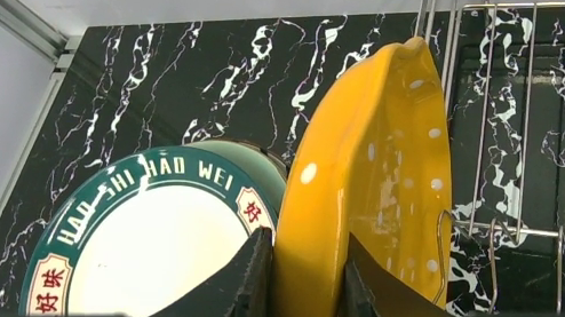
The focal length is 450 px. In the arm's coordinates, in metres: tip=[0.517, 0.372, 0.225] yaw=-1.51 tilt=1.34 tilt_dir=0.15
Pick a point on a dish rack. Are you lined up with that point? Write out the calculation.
Dish rack: pixel (495, 228)
Going straight down, the gripper lands at: (303, 240)
Gap right in the image ≈ 0.075 m
Gap up in the image ≈ 0.065 m
Image right, in the arm's axes = (cos(yaw), sin(yaw)) = (cos(-1.51), sin(-1.51)) = (0.061, -0.998)
Image up, in the arm's axes = (-sin(yaw), cos(yaw)) = (0.998, 0.061)
Move = gap right · image right + gap up · image up = 0.075 · (0.061, -0.998) + 0.065 · (0.998, 0.061) = (0.069, -0.071) m
Target = tip + move = (0.517, 0.372) + (0.069, -0.071) = (0.586, 0.301) m
Length of the move = √(0.069² + (-0.071)²) = 0.099 m
Lined up (within 0.02 m)? 0.099 ≥ 0.02, so no
